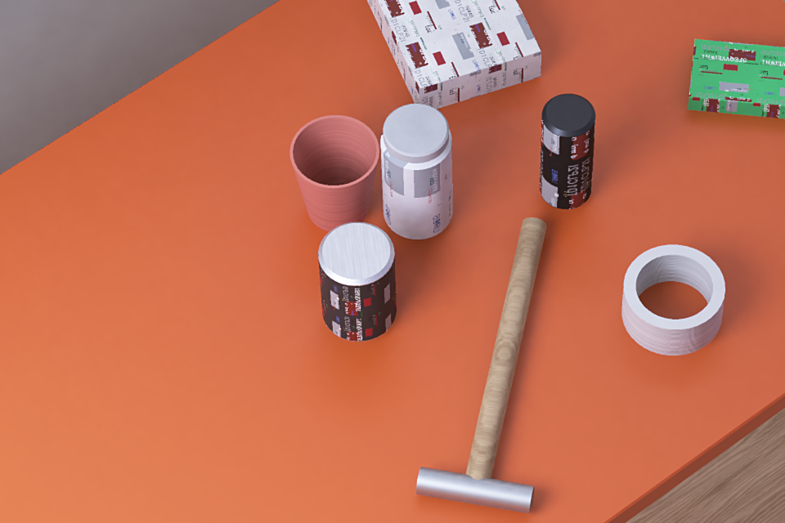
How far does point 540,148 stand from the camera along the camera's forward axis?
10.748 ft

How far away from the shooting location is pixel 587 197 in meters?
3.324

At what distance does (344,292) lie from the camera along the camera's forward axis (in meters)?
3.170

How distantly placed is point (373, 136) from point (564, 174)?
195 mm

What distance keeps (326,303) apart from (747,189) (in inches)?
18.04

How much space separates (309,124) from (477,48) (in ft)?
0.725

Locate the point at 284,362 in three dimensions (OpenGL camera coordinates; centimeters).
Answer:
(-10.7, -10.0, -323.3)

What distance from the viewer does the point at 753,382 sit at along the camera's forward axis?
320.9 cm

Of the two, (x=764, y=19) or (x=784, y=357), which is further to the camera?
(x=764, y=19)

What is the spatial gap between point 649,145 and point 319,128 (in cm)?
34.9

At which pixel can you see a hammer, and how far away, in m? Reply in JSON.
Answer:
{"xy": [496, 395], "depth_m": 3.177}

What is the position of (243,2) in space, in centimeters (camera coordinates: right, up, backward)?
(-17.3, 30.1, -379.9)

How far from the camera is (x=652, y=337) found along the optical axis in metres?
3.210

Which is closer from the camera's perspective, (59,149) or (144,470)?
(144,470)

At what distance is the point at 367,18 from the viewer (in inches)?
136.51

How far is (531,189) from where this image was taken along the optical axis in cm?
334.2

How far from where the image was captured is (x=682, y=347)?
3217 mm

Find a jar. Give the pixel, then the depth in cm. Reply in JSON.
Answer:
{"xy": [417, 172], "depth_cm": 320.4}
